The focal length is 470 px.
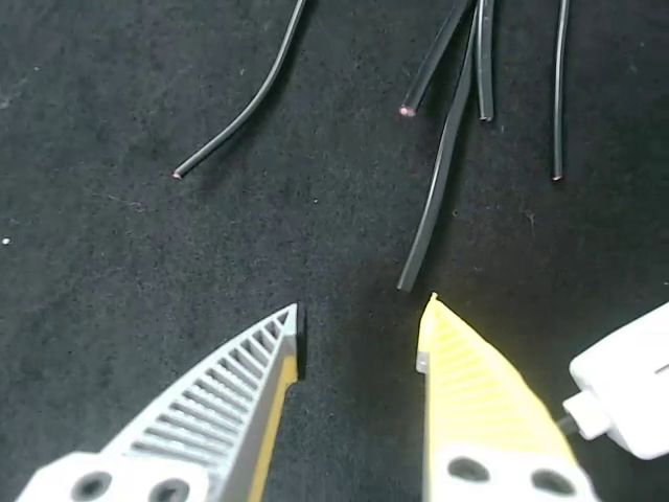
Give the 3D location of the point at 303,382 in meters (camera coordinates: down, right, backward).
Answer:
(0.044, -0.006, -0.154)

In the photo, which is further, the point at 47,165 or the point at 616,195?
the point at 47,165

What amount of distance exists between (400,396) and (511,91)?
0.105 meters

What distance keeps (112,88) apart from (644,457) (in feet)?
0.655

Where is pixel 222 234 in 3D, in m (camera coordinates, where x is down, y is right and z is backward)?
(-0.003, -0.034, -0.161)

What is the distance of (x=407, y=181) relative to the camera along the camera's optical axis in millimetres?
156

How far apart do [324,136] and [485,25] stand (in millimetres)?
63

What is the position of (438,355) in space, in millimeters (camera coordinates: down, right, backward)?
(24, 25, -106)

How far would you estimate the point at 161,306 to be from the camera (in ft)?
0.527

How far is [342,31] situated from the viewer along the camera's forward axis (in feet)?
0.534

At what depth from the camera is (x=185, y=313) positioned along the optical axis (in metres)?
0.160

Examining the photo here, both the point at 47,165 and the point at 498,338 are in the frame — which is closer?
the point at 498,338

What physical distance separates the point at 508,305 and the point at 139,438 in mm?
112

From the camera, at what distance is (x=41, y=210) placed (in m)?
0.168

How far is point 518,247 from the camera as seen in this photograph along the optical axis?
5.94 inches

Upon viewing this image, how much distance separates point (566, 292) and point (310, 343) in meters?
0.081

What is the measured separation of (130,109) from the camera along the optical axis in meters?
0.168

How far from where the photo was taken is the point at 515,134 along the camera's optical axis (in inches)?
6.06

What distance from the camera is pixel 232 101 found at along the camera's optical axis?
165 mm
